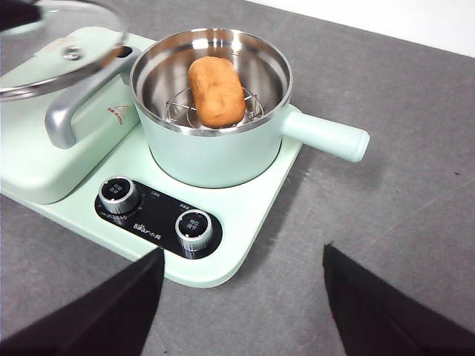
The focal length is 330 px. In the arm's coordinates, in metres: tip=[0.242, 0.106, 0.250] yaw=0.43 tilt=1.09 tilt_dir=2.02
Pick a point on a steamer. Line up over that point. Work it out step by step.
Steamer: at (214, 159)
Where the gripper would land: below the picture
Gap right in the picture ≈ -0.032 m
Gap up in the picture ≈ 0.159 m
Picture right, in the arm's axes = (cos(yaw), sin(yaw)) = (cos(0.43), sin(0.43)) = (0.909, 0.417)
Picture up, in the arm's axes = (-sin(yaw), cos(yaw)) = (-0.417, 0.909)
Move = gap right × picture right + gap up × picture up = -0.032 × (0.909, 0.417) + 0.159 × (-0.417, 0.909) = (-0.095, 0.131) m
New position = tip + move = (0.242, 0.106) + (-0.095, 0.131) = (0.147, 0.237) m
Length of the move = √((-0.095)² + 0.131²) = 0.162 m
Lined up already (within 0.02 m)? 0.162 ≥ 0.02, so no
